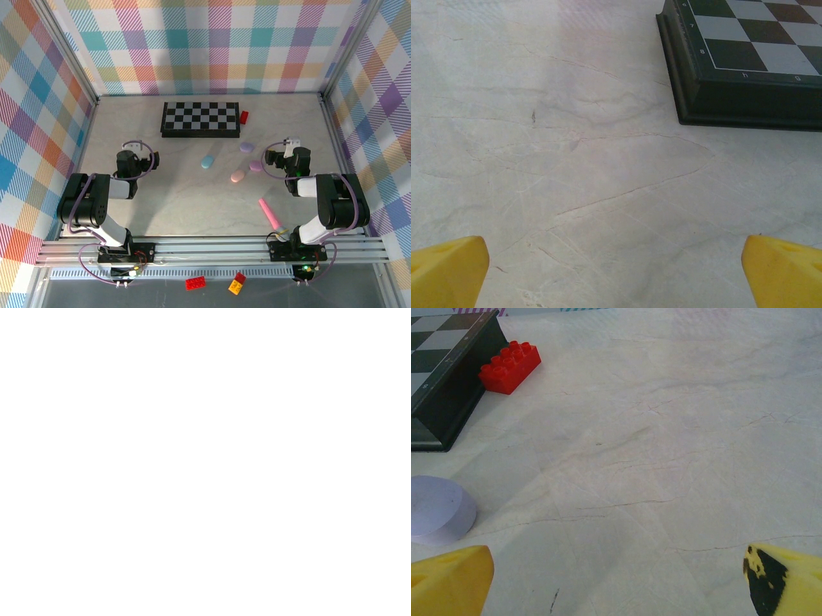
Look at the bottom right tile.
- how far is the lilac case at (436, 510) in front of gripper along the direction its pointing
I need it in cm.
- Around 5.5 cm forward.
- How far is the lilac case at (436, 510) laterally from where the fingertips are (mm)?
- 109 mm left, more or less.
